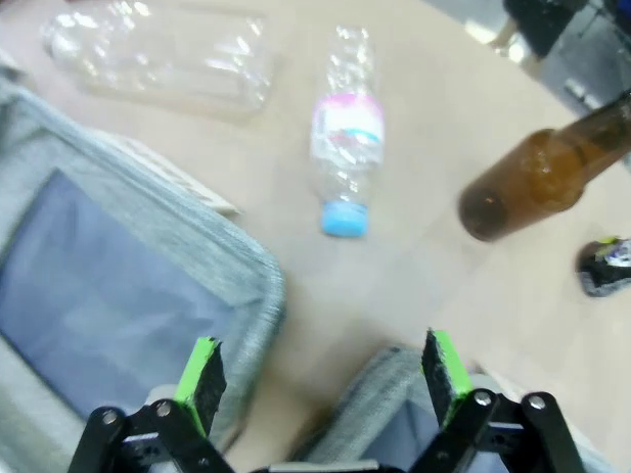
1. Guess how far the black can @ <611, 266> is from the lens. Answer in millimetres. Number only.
253
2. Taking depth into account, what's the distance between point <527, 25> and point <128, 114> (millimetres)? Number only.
1368
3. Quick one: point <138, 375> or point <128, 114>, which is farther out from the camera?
point <128, 114>
